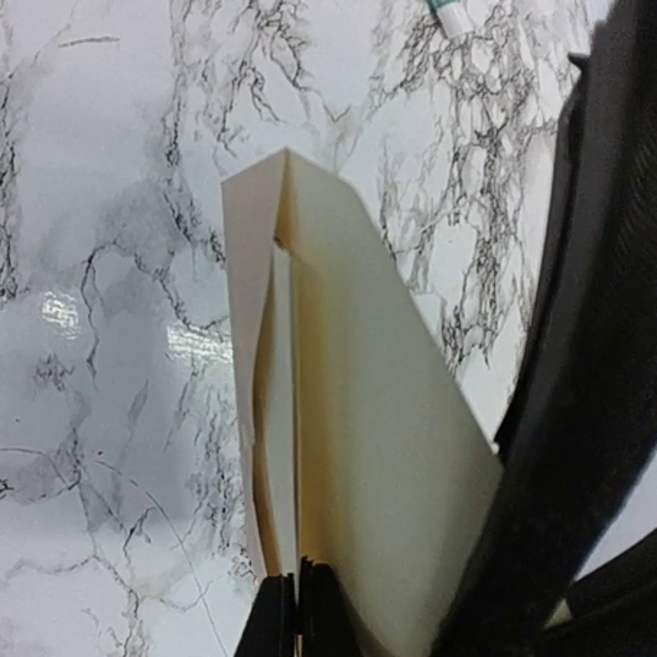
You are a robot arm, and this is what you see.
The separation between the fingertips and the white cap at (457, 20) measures 35.5 centimeters.
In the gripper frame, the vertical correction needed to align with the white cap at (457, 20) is 16.6 centimeters up.
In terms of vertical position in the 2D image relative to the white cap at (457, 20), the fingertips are further down.
